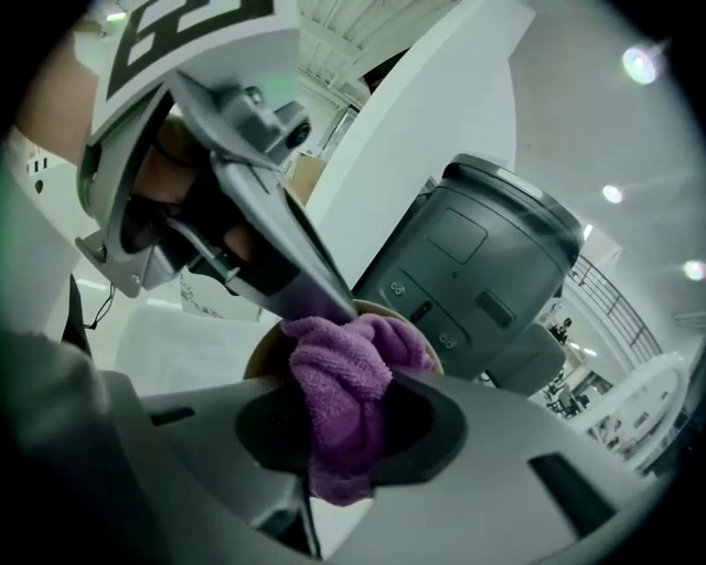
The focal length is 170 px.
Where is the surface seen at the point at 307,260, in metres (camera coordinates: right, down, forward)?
(-0.018, -0.007, 0.063)

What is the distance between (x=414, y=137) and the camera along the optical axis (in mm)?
353

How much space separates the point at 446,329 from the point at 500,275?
0.690 feet

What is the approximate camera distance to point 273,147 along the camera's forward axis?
0.061 m

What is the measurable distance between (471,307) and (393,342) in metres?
0.421

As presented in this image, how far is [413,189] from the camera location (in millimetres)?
460

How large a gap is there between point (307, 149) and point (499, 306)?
3.316 m

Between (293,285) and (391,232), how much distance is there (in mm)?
517

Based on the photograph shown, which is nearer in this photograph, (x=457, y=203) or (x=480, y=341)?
(x=480, y=341)

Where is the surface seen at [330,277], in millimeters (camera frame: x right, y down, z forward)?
(-12, -1, 83)

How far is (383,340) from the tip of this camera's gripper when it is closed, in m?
0.030

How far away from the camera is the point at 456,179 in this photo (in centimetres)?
44.4

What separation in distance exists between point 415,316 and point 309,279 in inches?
19.41

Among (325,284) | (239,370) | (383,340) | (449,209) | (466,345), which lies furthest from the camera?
(449,209)

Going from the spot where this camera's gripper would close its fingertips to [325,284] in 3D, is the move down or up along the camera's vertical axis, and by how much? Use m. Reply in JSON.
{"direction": "up", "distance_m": 0.051}

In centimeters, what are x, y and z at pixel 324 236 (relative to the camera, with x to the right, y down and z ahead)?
(-8.0, -11.8, 45.3)

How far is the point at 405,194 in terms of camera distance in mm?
463

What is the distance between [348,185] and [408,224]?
27.9 cm

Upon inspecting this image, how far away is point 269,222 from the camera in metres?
0.047

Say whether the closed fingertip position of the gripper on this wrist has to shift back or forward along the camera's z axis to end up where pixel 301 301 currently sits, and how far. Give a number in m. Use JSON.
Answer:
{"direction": "back", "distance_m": 0.034}

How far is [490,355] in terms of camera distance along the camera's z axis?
0.364 metres

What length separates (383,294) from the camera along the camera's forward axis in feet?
1.905

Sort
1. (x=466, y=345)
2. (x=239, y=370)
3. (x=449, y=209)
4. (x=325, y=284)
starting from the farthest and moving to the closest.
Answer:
1. (x=449, y=209)
2. (x=466, y=345)
3. (x=239, y=370)
4. (x=325, y=284)

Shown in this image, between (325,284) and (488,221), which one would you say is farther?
(488,221)

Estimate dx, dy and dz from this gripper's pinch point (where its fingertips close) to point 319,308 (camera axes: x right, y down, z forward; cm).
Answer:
(-1.0, -3.9, -2.7)

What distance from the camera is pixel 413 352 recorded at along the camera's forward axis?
0.312 feet
